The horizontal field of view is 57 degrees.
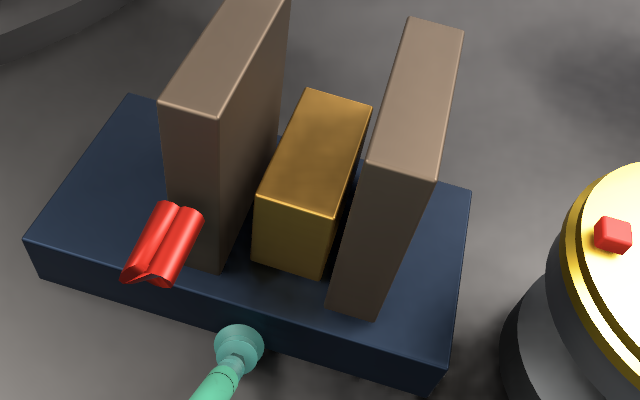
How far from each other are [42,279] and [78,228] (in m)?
0.060

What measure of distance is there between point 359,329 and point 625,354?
147 mm

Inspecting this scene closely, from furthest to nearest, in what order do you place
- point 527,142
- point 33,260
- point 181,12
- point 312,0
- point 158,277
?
point 312,0 → point 181,12 → point 527,142 → point 33,260 → point 158,277

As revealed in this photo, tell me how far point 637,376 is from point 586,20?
550 mm

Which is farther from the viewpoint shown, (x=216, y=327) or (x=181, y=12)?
(x=181, y=12)

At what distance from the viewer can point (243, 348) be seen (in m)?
0.373

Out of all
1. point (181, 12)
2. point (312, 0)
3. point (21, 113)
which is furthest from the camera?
point (312, 0)

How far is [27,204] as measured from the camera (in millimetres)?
451

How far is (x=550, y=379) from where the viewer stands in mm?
374

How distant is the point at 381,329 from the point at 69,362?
0.660ft

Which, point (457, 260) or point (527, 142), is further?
point (527, 142)

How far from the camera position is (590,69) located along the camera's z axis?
652 mm

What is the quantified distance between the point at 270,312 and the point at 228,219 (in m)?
0.064

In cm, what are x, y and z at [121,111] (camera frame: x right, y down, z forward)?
(-15.2, -6.8, 45.5)

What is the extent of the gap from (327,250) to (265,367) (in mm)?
100

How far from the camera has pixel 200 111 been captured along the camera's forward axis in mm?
270

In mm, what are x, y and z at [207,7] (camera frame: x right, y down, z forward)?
(-120, -205, 632)

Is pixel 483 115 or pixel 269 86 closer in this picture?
pixel 269 86

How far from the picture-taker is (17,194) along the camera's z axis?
45.6 centimetres

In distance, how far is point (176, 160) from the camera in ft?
0.980

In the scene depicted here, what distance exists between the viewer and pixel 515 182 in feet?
1.745

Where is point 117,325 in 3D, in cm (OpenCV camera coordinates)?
(-13.7, 8.5, 40.1)

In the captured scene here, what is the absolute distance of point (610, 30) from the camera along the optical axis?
27.79 inches
